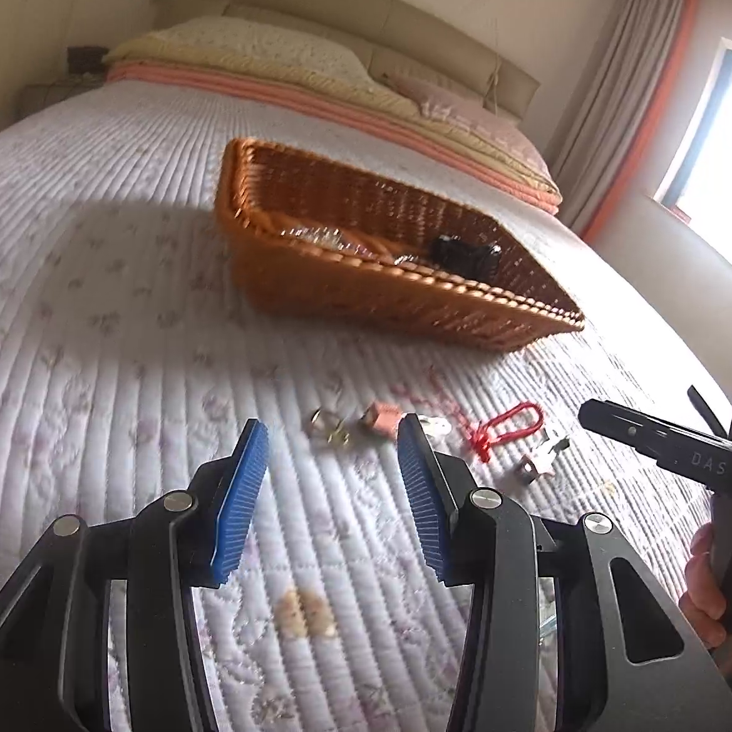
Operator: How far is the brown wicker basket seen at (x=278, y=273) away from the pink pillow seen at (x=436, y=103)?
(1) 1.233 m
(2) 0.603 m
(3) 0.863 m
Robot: (1)
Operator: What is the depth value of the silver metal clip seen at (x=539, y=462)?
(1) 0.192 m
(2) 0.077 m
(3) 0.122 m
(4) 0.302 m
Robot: (1)
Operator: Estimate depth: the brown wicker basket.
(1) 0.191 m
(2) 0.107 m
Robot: (1)
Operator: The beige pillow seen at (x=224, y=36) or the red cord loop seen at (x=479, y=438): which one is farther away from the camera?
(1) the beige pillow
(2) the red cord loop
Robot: (1)
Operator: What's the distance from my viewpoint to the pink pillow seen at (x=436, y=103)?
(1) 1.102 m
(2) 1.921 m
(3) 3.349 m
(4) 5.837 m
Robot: (1)
